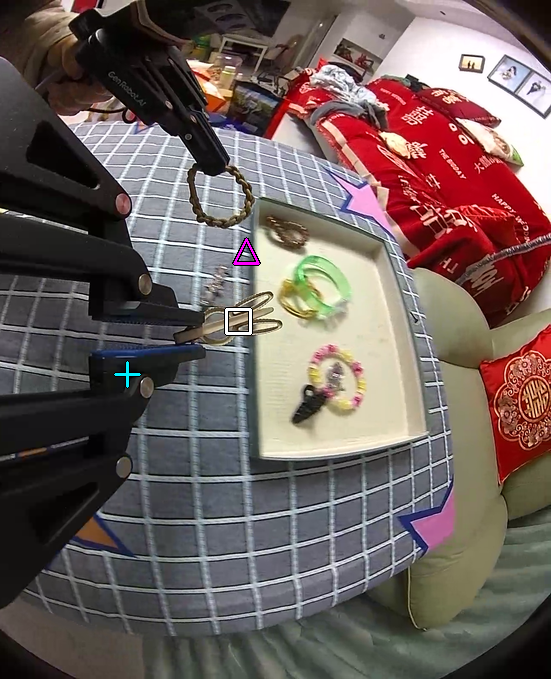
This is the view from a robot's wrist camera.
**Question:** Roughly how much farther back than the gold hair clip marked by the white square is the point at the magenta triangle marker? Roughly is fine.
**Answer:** 16cm

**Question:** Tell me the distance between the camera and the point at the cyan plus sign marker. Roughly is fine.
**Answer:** 7cm

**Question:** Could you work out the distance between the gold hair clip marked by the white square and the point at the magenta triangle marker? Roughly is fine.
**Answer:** 18cm

